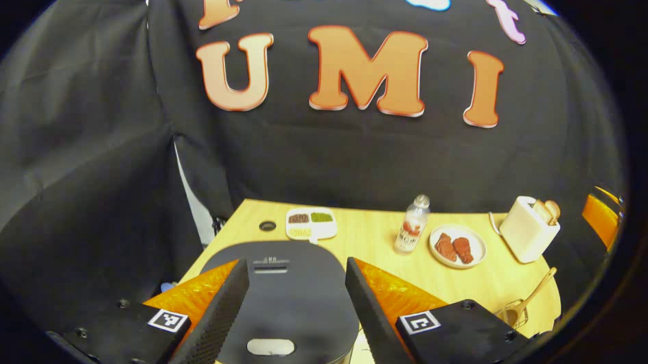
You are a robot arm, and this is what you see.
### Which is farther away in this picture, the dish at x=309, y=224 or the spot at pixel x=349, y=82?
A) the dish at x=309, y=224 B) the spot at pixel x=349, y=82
A)

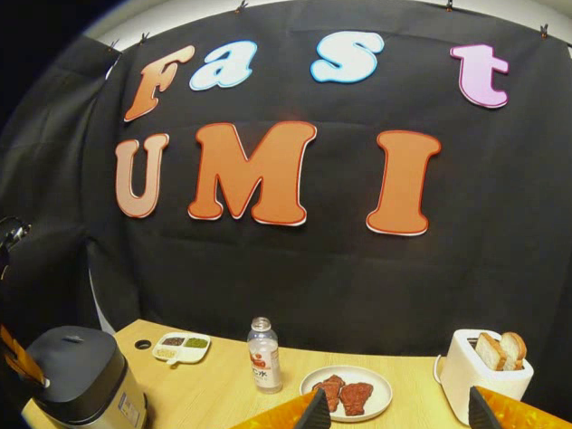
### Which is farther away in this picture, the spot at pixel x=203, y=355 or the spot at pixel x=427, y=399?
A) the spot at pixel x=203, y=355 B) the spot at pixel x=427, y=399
A)

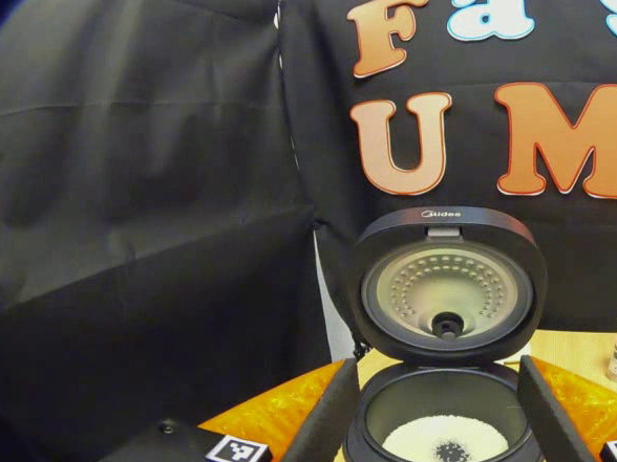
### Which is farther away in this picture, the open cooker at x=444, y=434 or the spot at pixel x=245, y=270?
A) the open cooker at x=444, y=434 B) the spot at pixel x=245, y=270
B)

